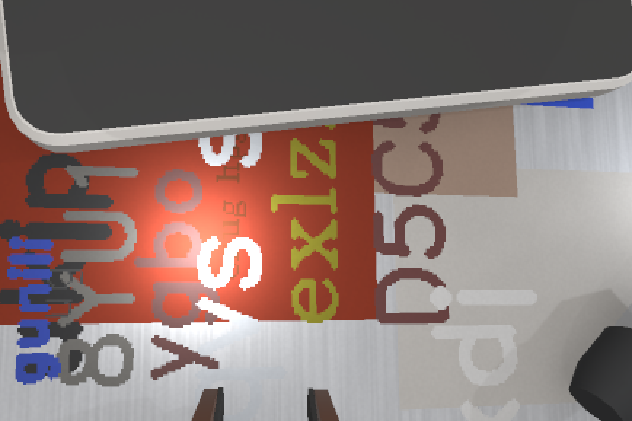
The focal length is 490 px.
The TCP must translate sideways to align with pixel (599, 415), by 7 centimeters right.
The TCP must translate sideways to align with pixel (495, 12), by 5 centimeters right.
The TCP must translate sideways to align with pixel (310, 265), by 1 centimeter right.
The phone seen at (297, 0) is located 8 centimeters from the end effector's fingertips.
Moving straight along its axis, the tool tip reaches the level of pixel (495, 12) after 4 centimeters.
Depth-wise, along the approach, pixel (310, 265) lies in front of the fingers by 2 centimeters.
